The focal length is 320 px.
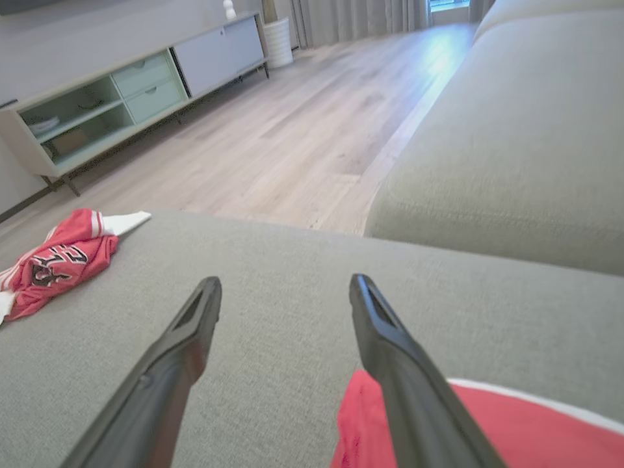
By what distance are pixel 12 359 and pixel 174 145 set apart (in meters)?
1.917

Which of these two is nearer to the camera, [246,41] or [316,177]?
[316,177]

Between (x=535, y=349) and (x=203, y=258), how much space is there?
33.6 cm

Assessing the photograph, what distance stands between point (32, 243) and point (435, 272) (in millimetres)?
1790

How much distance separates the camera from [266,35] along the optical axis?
9.591 feet

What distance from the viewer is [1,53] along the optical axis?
155.7 centimetres

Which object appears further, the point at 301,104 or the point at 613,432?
the point at 301,104

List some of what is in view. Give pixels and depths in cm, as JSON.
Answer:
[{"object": "long low cabinet", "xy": [124, 98], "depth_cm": 184.3}]

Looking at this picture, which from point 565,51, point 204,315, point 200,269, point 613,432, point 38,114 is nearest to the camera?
point 204,315

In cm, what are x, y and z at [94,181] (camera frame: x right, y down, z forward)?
(-131.8, -32.6, 184.3)

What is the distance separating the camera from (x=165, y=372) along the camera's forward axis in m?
0.067

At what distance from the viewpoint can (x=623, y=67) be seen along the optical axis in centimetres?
62.3

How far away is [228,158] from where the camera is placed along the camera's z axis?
1.675 meters

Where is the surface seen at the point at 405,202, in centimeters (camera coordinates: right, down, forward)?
(13.4, -4.5, 48.6)

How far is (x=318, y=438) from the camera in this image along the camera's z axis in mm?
197

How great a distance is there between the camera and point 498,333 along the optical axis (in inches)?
9.50

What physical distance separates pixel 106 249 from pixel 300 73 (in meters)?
2.711

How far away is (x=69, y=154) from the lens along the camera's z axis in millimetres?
1741
